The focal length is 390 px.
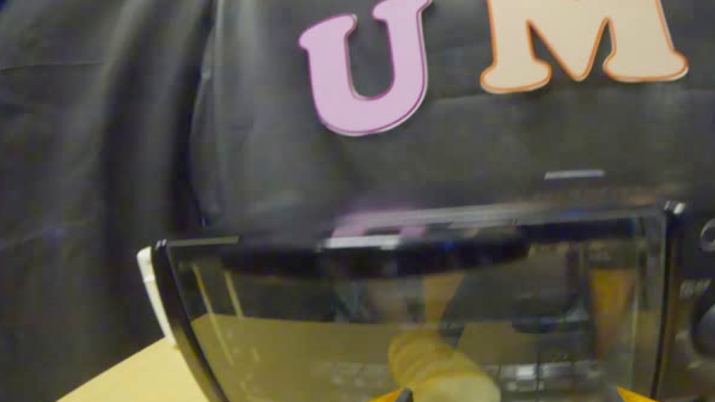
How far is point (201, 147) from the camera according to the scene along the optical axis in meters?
0.93

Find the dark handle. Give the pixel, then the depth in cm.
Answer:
(419,253), 14.5 cm

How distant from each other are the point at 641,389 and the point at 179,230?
96.5 cm

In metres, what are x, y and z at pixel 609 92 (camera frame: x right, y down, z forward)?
(0.363, -0.206, 0.489)

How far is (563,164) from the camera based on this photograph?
541mm

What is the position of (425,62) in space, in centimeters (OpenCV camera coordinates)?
(9.6, -27.0, 62.7)

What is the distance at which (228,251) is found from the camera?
7.49 inches

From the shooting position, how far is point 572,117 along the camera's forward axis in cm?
52.4

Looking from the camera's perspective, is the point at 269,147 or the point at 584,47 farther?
the point at 269,147

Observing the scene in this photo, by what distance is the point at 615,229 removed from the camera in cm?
11.4

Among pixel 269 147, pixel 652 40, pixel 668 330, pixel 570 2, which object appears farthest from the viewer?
pixel 269 147

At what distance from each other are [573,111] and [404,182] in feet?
1.02

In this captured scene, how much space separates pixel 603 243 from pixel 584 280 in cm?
1.8

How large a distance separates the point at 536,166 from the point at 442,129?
16.9 centimetres

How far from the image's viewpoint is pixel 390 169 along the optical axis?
27.19 inches

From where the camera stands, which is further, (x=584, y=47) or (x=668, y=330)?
(x=584, y=47)

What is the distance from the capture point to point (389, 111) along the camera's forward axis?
2.220 feet

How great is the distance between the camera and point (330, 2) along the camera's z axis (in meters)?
0.72
